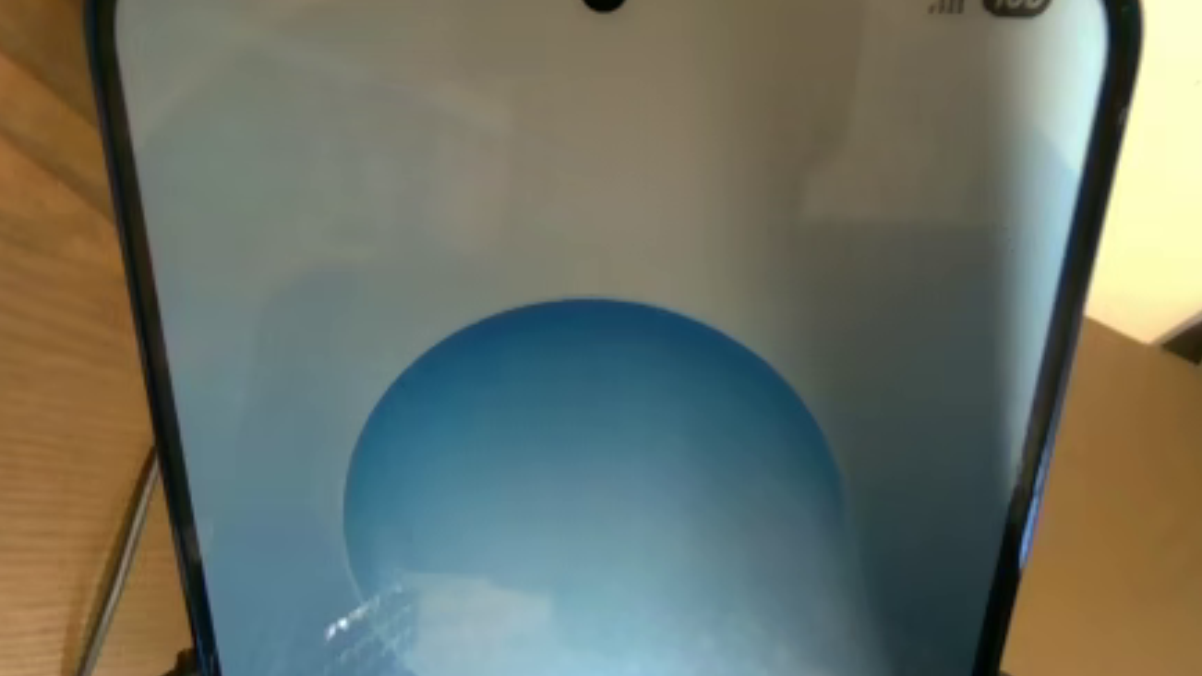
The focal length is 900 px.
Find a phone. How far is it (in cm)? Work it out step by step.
Pixel: (610, 184)
Opposite edges: (150, 403), (1056, 403)
Span in the image = 1056 - 150 = 906 px
True span ~ 7.6 cm
Depth = focal length * true span / span in the image = 900 * 7.6 / 906 = 7.5 cm
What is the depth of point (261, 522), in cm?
8.0
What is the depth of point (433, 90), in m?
0.068
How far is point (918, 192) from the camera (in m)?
0.068
